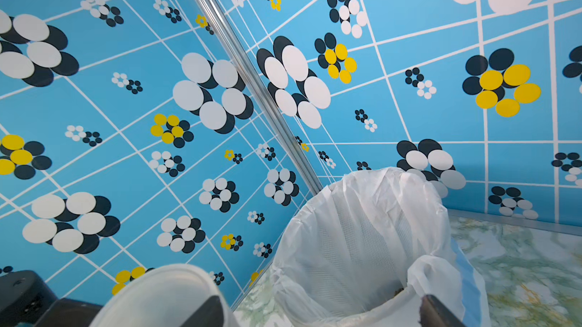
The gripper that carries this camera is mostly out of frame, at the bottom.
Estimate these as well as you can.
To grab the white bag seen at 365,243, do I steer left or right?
Right, I think.

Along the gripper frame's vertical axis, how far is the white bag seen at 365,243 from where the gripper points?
It's 22.9 cm down.

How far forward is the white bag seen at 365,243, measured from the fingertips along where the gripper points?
29.1 cm along the approach axis.

